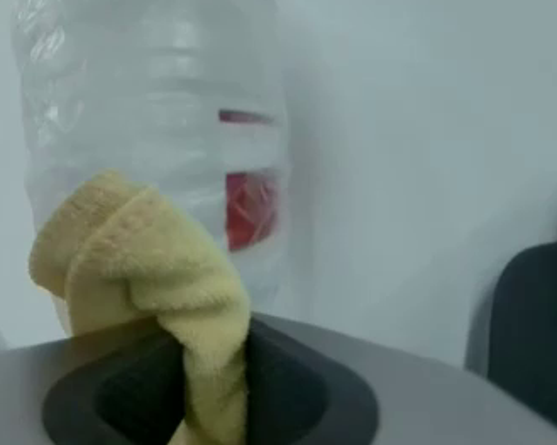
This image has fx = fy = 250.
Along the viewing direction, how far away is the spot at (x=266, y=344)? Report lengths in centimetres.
8.6 centimetres
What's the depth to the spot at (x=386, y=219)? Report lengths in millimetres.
364 millimetres
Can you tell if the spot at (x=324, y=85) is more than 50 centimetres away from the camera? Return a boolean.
false
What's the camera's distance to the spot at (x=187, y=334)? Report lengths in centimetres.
8.3 centimetres
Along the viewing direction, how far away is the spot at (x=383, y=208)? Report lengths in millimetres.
361 millimetres
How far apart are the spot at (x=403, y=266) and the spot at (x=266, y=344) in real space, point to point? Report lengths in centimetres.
34.7 centimetres
